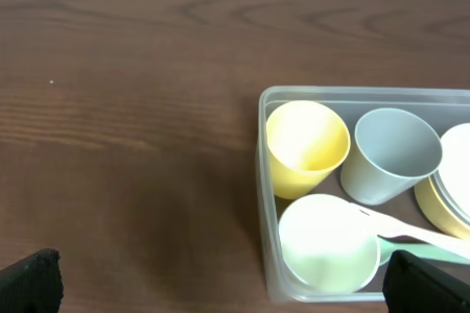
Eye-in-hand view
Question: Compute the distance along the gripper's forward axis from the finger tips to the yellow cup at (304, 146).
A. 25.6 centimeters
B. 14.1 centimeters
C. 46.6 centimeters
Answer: A

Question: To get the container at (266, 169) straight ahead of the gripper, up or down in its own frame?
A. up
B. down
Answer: B

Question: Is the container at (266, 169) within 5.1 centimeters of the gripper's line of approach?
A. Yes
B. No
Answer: B

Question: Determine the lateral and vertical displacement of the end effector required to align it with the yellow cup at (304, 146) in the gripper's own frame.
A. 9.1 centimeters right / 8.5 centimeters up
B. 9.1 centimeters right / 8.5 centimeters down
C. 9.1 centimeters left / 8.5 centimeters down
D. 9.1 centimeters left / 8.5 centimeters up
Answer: B

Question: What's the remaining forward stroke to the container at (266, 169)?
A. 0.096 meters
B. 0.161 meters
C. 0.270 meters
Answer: B

